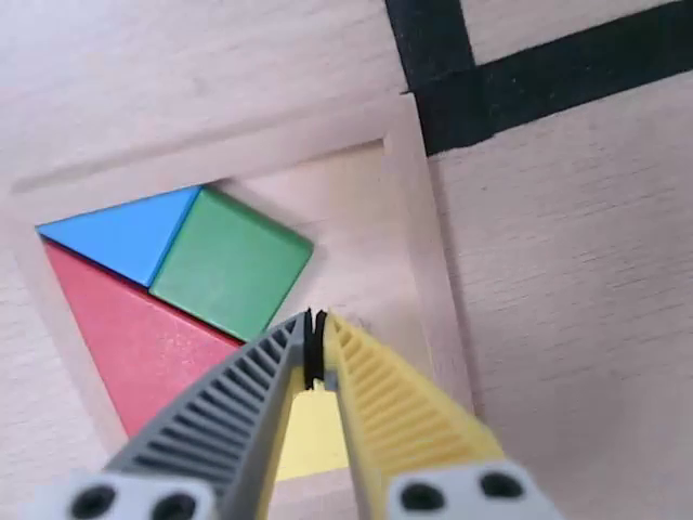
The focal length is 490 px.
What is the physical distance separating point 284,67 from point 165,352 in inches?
3.65

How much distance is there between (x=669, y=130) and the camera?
139 mm

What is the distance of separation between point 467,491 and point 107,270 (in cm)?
12.1

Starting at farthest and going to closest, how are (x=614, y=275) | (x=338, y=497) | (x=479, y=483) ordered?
1. (x=338, y=497)
2. (x=614, y=275)
3. (x=479, y=483)

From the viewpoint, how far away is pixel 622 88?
0.442ft

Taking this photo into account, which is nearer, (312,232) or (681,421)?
(312,232)

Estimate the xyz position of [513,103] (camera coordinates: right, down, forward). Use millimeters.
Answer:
(49, -41, 136)

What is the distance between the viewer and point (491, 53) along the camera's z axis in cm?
13.2

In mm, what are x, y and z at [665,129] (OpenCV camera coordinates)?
(93, -35, 139)

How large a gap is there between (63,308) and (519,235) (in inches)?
5.64

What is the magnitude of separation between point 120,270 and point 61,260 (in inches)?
0.68

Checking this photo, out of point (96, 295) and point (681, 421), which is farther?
point (681, 421)

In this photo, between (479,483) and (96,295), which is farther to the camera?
(96,295)

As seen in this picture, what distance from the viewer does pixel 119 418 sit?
0.17m

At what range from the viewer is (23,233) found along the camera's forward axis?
5.85 inches

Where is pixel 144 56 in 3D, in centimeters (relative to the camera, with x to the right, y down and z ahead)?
(-5.1, -5.3, 13.3)

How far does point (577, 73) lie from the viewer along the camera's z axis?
0.13 meters

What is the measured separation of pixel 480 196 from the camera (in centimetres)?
14.4

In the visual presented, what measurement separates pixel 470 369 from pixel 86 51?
148mm

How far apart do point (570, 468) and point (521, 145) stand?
0.385ft

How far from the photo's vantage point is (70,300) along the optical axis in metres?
0.15

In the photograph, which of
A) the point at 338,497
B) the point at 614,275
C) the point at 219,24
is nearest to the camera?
the point at 219,24

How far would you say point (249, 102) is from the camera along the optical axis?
0.446 ft
